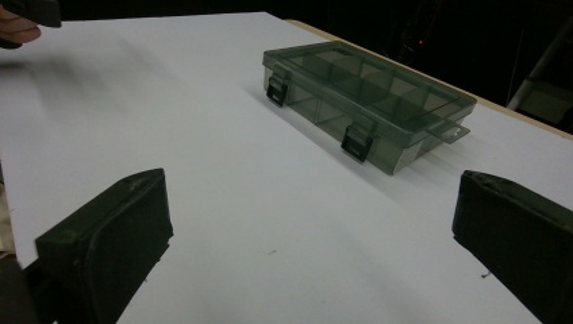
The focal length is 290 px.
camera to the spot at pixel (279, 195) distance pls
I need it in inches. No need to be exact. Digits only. 9
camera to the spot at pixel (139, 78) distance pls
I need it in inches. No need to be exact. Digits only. 14
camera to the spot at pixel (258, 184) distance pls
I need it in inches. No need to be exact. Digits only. 9
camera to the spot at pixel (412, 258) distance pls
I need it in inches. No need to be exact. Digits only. 8
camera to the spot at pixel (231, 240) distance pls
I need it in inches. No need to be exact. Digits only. 7
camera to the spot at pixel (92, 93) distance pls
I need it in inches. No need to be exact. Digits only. 12
